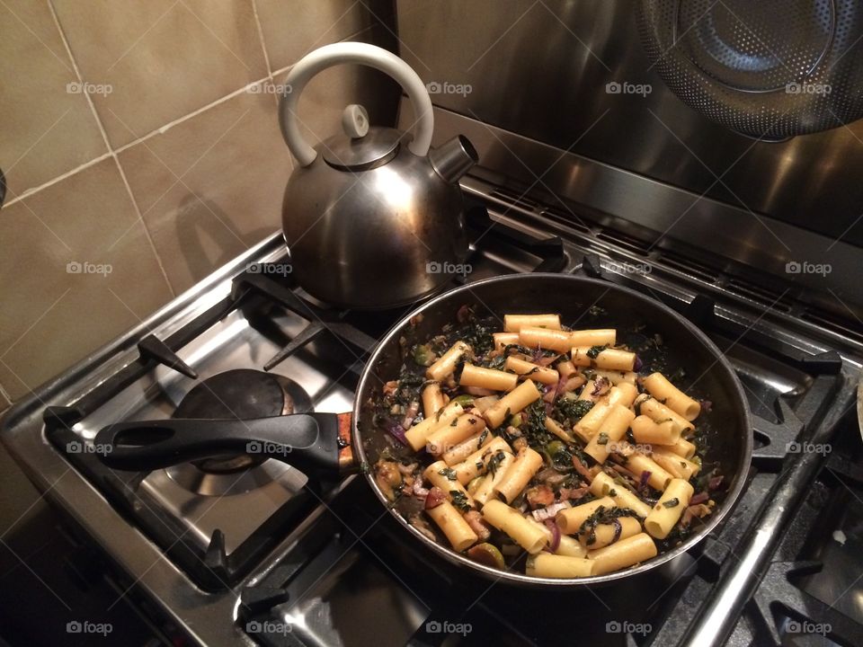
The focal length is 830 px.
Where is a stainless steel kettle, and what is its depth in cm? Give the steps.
Position in the image: (372, 195)
Endpoints: (349, 42), (388, 306)
Span in the image = √((388 − 349)² + (306 − 42)²) = 267 px
True span ≈ 21.9 cm
Depth = focal length × true span / span in the image = 830 × 21.9 / 267 = 68.1 cm
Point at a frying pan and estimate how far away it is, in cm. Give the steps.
Position in the image: (383, 363)
Endpoints: (95, 439), (729, 372)
Span in the image = √((729 − 95)² + (439 − 372)²) = 638 px
True span ≈ 47.6 cm
Depth = focal length × true span / span in the image = 830 × 47.6 / 638 = 61.9 cm
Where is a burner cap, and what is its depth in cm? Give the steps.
Position in the image: (242, 406)
Endpoints: (175, 417), (296, 383)
Span in the image = √((296 − 175)² + (417 − 383)²) = 126 px
True span ≈ 9.9 cm
Depth = focal length × true span / span in the image = 830 × 9.9 / 126 = 65.2 cm
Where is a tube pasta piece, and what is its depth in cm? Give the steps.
Position in the image: (514, 526)
Endpoints: (485, 504), (544, 547)
Span in the image = √((544 − 485)² + (547 − 504)²) = 73 px
True span ≈ 4.9 cm
Depth = focal length × true span / span in the image = 830 × 4.9 / 73 = 55.7 cm
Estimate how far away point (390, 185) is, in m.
0.670
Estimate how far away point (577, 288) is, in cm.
68.8
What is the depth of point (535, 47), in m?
0.737
